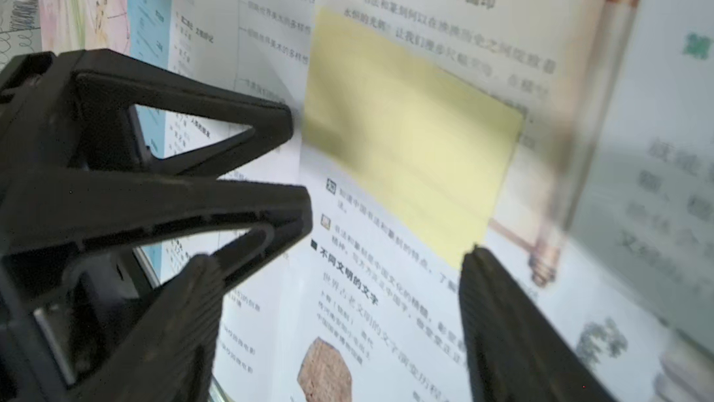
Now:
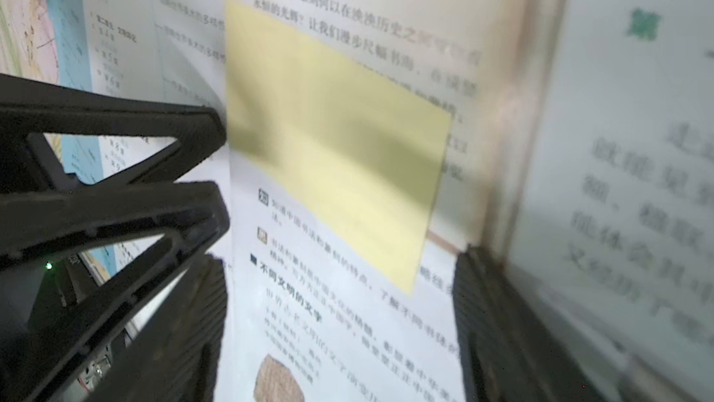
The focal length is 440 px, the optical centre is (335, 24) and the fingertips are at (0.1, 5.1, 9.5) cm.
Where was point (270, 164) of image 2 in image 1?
[341, 156]
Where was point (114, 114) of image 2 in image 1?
[207, 98]
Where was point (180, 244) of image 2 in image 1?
[272, 239]
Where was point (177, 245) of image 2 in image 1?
[269, 240]
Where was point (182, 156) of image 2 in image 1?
[255, 143]
